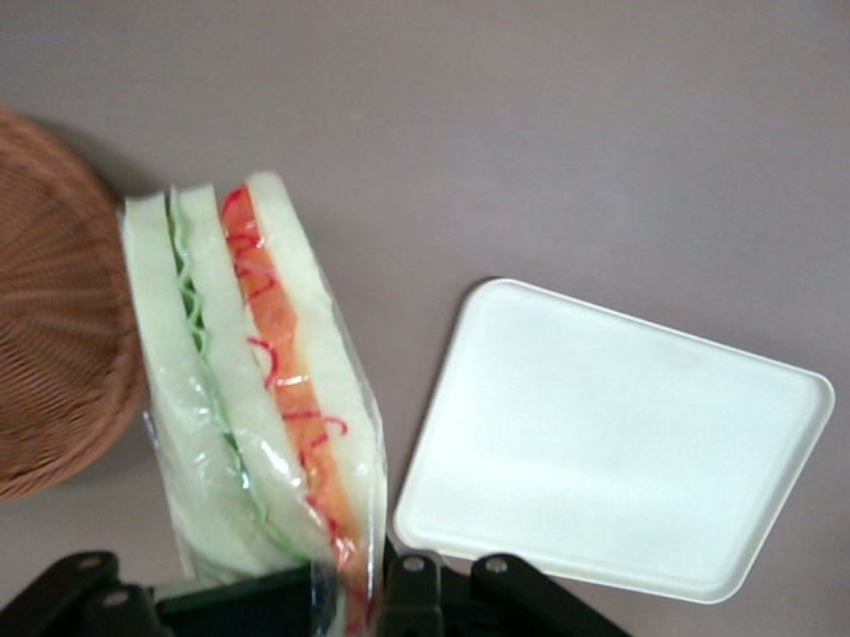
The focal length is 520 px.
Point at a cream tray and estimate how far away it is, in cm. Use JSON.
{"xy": [610, 438], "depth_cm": 48.3}
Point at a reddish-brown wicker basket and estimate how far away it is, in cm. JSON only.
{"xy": [53, 332], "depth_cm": 39.0}
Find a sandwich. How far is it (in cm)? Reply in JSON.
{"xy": [253, 398], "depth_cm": 12.2}
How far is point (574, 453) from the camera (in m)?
0.482
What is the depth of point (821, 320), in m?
0.478
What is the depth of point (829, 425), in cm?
50.8
